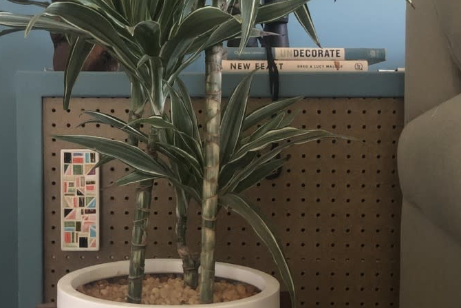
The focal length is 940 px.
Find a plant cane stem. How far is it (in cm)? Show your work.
Location: (210, 171)
Endpoints: (206, 302), (215, 45)
Span in pixels = sqrt((215 - 206)**2 + (302 - 45)**2) = 257 px
True span ~ 32.5 cm
Depth = focal length * true span / span in pixels = 940 * 32.5 / 257 = 118.9 cm
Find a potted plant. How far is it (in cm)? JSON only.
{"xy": [155, 29], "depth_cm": 109.4}
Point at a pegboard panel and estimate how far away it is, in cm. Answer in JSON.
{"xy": [312, 235], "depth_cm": 158.8}
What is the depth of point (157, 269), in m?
1.330
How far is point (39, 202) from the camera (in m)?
1.574
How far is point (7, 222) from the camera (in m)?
2.100
